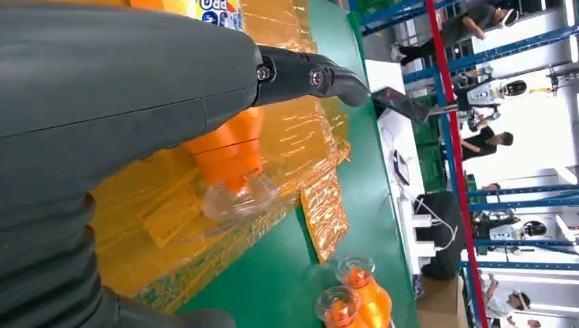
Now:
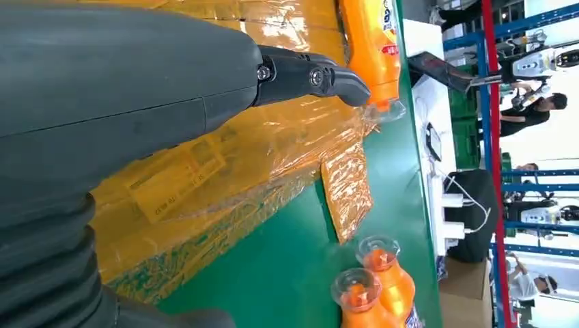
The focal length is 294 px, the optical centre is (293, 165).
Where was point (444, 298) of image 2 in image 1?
[422, 316]
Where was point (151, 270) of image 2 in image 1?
[158, 291]
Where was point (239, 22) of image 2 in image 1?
hidden
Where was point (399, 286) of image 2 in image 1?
[376, 302]
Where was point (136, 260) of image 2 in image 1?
[146, 280]
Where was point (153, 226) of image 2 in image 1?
[160, 250]
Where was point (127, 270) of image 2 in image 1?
[139, 290]
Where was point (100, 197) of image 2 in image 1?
[118, 226]
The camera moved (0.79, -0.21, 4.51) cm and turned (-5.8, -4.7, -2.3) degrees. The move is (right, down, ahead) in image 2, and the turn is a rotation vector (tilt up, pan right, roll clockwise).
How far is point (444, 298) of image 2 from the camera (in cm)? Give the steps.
In image 1: (422, 316)
Lens distortion: small
Without the rotation = (422, 316) rotated by (5.8, 4.7, 2.3) degrees = (439, 290)
Disparity in y = 290 - 298 = -8 px, too small to triangulate
Depth by eye ≈ 84.5 cm
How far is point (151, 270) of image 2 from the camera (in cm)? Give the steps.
In image 1: (158, 291)
Lens distortion: small
Without the rotation = (158, 291) rotated by (5.8, 4.7, 2.3) degrees = (186, 249)
Disparity in x = 186 - 151 = 35 px
Pixels from centre = 186 - 293 = -107 px
Depth = (focal length · move right - pixels from centre · move ahead) / disparity = (294 · 0.79 - (-107) · 4.51) / 35 = (232.26 - (-482.57)) / 35 = 714.83 / 35 = 20.4 cm
